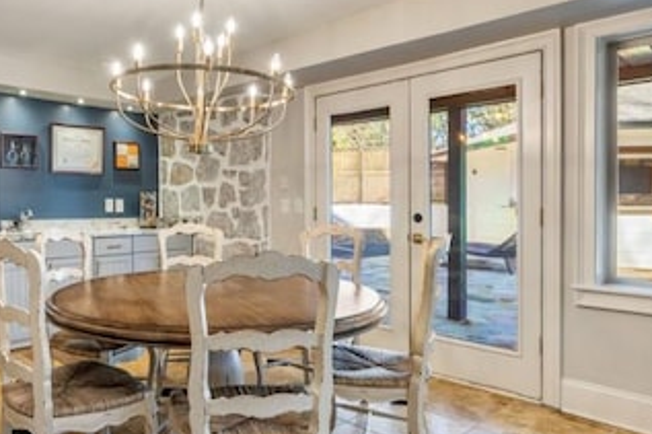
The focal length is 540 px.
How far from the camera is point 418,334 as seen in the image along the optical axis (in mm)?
2206

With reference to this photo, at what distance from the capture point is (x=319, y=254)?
410 cm

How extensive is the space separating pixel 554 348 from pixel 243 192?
2.52 meters

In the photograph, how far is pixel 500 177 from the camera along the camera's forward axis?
3504 millimetres

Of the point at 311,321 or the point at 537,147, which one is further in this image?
the point at 537,147

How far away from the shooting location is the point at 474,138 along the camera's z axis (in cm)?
358

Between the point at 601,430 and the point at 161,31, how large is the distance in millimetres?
3395

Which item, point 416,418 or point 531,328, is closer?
point 416,418

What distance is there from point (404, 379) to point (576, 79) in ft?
6.36

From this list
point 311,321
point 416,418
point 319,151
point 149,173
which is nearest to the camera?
point 311,321

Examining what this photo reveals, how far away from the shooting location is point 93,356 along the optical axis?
2.27 metres

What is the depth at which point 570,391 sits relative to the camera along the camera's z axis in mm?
3222

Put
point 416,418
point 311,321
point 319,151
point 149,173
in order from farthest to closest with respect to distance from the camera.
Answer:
1. point 149,173
2. point 319,151
3. point 416,418
4. point 311,321

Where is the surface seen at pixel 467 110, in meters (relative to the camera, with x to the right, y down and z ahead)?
(0.81, -0.66, 3.59)

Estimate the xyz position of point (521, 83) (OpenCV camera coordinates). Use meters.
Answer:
(1.04, -0.76, 3.36)

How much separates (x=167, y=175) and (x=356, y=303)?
333 centimetres

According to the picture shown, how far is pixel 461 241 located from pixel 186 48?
236 centimetres

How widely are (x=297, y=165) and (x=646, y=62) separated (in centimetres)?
217

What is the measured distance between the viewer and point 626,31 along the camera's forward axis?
308cm

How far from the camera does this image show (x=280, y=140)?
438cm

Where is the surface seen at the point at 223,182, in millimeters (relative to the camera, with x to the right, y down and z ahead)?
(-961, -317, 4767)

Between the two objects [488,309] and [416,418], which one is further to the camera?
[488,309]

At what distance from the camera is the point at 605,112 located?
3.23 meters
